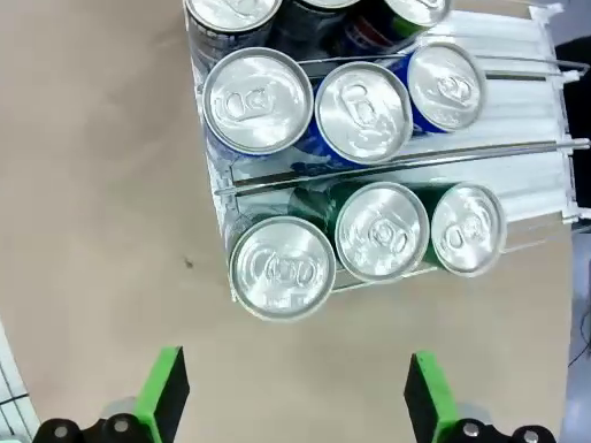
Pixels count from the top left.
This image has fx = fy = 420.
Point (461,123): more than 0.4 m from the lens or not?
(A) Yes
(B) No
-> (B) No
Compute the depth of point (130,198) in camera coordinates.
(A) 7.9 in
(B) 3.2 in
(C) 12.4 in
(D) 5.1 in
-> (C) 12.4 in
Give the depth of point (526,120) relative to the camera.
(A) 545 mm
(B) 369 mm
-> (B) 369 mm
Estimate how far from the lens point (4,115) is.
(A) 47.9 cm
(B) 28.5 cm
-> (B) 28.5 cm
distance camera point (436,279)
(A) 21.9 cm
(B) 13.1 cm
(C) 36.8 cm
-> (C) 36.8 cm
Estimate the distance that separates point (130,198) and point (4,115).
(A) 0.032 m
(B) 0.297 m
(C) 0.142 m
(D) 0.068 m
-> (C) 0.142 m
